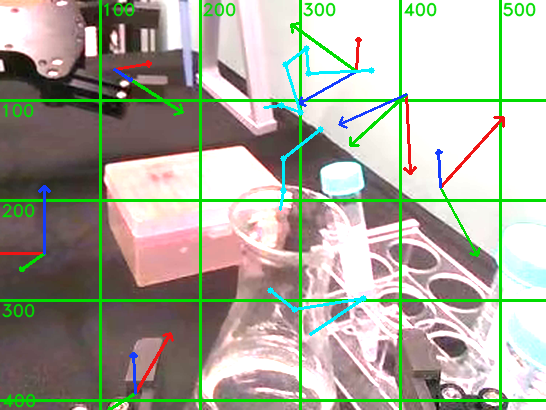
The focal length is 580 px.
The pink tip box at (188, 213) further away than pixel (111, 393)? Yes
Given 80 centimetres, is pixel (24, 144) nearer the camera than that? Yes
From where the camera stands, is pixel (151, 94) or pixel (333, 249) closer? Pixel (333, 249)
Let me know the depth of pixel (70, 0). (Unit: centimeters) 35.9 centimetres
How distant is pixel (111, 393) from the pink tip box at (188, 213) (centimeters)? 12.4 centimetres
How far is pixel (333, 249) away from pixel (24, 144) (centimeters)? 44.2 centimetres
